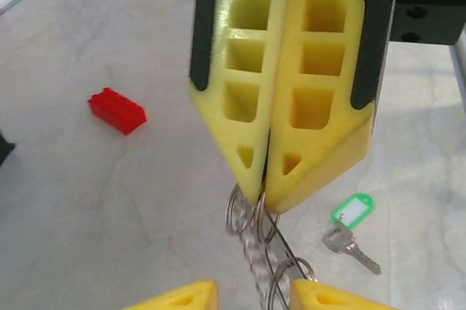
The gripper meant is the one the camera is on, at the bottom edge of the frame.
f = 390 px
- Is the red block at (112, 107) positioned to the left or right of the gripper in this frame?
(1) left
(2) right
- 1
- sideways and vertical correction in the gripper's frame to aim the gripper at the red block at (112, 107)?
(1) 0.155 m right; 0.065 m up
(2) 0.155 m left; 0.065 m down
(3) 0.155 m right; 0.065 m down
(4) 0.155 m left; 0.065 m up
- 2
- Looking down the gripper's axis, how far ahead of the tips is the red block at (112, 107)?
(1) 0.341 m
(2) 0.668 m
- 1
